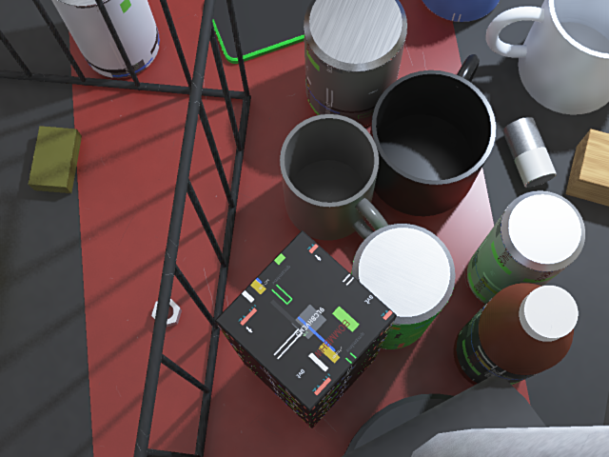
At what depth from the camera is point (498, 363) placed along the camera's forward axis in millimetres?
525

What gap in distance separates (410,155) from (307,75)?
107mm

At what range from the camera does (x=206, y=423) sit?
61.9 cm

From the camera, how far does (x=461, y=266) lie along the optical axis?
65.6cm

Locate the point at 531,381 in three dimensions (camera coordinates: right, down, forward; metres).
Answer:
(0.172, 0.115, 0.631)

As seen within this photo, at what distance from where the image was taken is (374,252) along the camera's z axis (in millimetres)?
534

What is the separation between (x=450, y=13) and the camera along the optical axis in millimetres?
701

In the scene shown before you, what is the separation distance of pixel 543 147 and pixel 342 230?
174 millimetres

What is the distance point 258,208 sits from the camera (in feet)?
2.203

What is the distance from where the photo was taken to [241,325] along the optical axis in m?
0.450

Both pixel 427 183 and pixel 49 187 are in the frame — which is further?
pixel 49 187

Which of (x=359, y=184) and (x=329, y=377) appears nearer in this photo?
(x=329, y=377)

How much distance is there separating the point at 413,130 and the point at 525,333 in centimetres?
24.5

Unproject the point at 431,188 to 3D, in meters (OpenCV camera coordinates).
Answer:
(0.091, -0.029, 0.601)

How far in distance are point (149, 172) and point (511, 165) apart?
29.5 centimetres

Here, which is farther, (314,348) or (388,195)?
(388,195)

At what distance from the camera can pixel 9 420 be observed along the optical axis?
2.064 feet
